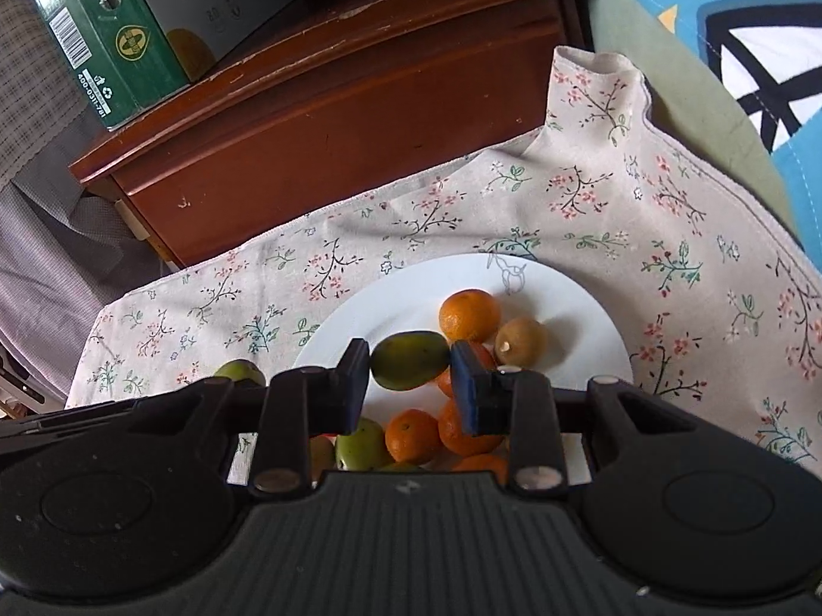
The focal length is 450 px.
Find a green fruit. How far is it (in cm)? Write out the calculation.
Location: (408, 360)
Opposite edges: (405, 331), (413, 387)
Span in pixels = √((413 − 405)² + (387 − 331)²) = 57 px
Real span ≈ 1.9 cm
Distance = focal length × real span / span in pixels = 450 × 1.9 / 57 = 15.0 cm
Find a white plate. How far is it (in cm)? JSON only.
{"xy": [586, 346], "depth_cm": 22.0}
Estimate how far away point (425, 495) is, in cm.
5.4
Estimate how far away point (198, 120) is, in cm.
31.7
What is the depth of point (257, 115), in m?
0.33
